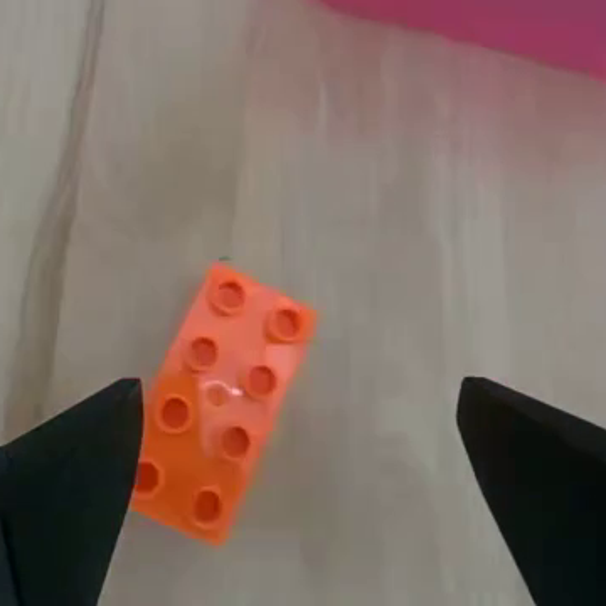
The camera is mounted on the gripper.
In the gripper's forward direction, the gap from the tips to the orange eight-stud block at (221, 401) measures 19 millimetres.
